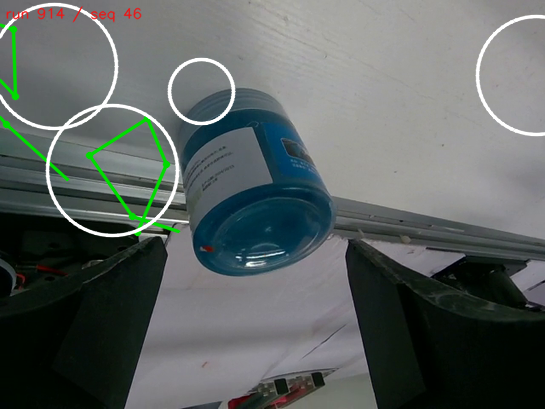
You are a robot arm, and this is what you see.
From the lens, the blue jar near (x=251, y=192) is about 13 cm away.
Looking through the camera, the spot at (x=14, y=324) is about 6 cm away.
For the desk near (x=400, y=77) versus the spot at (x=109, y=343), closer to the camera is the spot at (x=109, y=343).
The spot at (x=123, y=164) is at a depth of 19 cm.
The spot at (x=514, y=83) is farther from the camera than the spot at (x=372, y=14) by 6 cm.
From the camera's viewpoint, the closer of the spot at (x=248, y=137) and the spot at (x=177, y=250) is the spot at (x=248, y=137).
